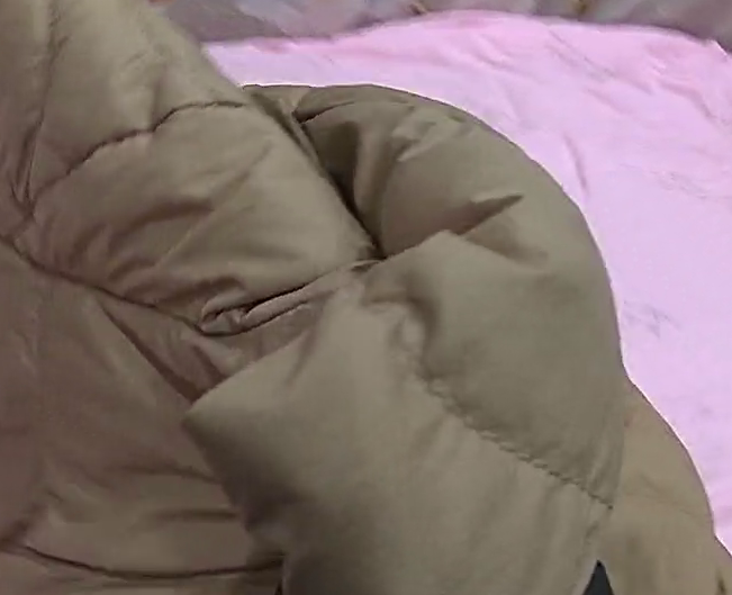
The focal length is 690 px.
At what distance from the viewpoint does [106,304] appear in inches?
4.86

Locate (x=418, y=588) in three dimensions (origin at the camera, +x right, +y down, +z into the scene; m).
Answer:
(0.005, 0.030, 0.067)

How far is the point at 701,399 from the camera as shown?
0.384 meters

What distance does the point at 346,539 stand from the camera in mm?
69

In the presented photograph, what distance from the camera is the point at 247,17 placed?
739mm

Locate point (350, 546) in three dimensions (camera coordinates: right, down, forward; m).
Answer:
(-0.002, 0.026, 0.068)

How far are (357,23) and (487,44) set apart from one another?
156mm

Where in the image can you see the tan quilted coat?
(263, 371)

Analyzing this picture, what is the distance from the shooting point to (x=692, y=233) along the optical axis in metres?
0.539

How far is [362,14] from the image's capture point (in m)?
0.768

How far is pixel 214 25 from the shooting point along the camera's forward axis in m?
0.736

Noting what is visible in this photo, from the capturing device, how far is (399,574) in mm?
67
